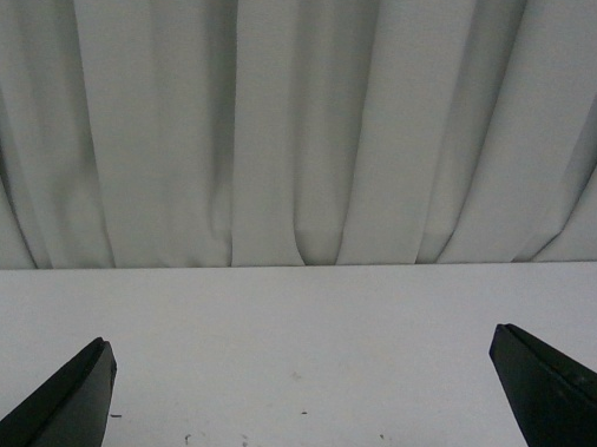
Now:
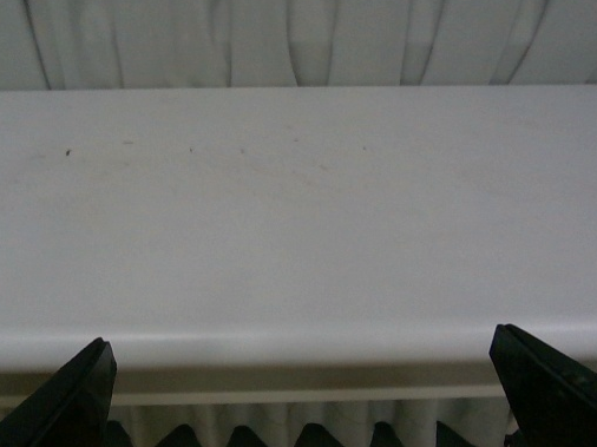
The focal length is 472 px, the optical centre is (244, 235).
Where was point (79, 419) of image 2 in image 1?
on the gripper
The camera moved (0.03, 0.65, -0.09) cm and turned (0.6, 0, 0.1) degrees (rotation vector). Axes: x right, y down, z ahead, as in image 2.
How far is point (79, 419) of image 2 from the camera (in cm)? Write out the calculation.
Same point in image 1: it moves with the camera, so can't triangulate
Depth by eye ≈ 7.6 cm
